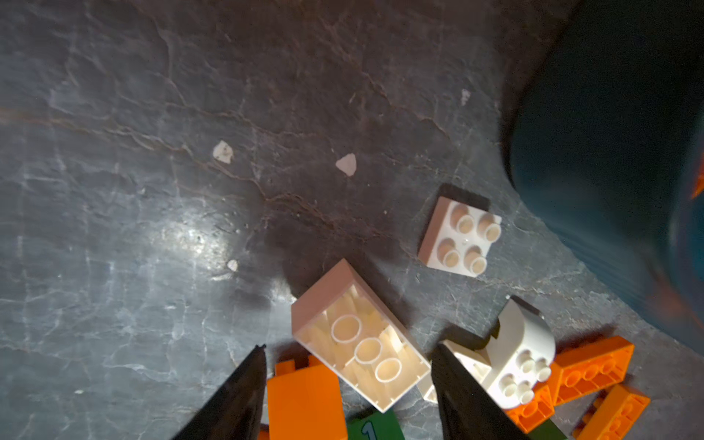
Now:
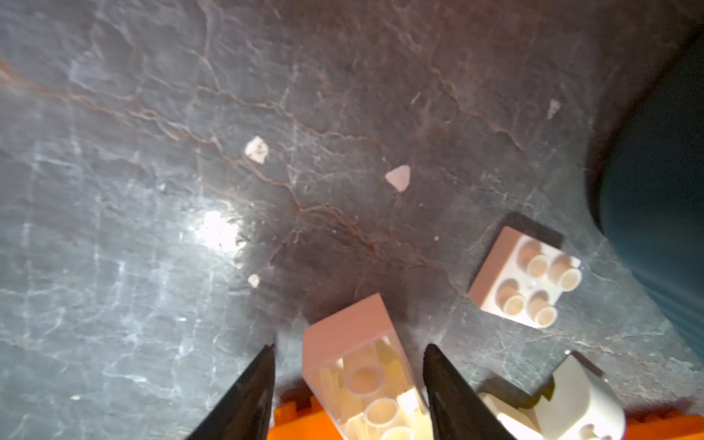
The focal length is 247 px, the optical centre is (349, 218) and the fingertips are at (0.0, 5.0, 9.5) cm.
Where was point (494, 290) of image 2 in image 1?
[435, 249]
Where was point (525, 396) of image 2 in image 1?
[479, 339]
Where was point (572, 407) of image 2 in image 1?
[512, 342]
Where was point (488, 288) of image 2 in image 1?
[431, 248]
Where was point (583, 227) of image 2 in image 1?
[504, 190]
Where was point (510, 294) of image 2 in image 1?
[448, 250]
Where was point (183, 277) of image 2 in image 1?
[169, 269]
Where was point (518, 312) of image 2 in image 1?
[455, 264]
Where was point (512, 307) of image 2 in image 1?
[450, 260]
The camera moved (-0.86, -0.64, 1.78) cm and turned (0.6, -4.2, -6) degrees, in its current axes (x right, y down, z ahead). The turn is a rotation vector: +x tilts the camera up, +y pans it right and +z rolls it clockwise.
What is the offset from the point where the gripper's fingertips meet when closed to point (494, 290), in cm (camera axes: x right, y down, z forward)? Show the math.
In image 1: (435, 249)
Lens distortion: small
Without the rotation = (435, 249) rotated by (-0.6, 4.2, 6) degrees = (452, 263)
Parallax in x = 452 - 494 = -42 px
Pixels from centre = 452 - 349 = 103 px
Depth = (focal length * move right - pixels from centre * move ahead) / parallax = (247 * (-0.86) - 103 * 1.78) / (-42) = (-212.42 - 183.34) / (-42) = -395.76 / (-42) = 9.4 cm
Right of the camera = (x - centre x) * depth / focal length = (494 - 349) * 9.4 / 247 = 5.5 cm
Down from the camera = (y - centre y) * depth / focal length = (290 - 218) * 9.4 / 247 = 2.7 cm
Offset = (right, down, depth) - fingertips = (5.5, 2.7, 9.4) - (0.0, 5.0, 9.5) = (5.5, -2.3, -0.1) cm
Between the fingers? no
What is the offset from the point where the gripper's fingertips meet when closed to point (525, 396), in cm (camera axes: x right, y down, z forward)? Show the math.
In image 1: (479, 339)
Lens distortion: small
Without the rotation = (479, 339) rotated by (-0.6, 4.2, 6) degrees = (489, 362)
Parallax in x = 489 - 525 = -36 px
Pixels from centre = 489 - 349 = 140 px
Depth = (focal length * move right - pixels from centre * move ahead) / parallax = (247 * (-0.86) - 140 * 1.78) / (-36) = (-212.42 - 249.2) / (-36) = -461.62 / (-36) = 12.8 cm
Right of the camera ~ 9.2 cm
Down from the camera ~ 8.7 cm
Offset = (right, down, depth) - fingertips = (9.2, 8.7, 12.8) - (0.0, 5.0, 9.5) = (9.2, 3.7, 3.3) cm
Between the fingers? no
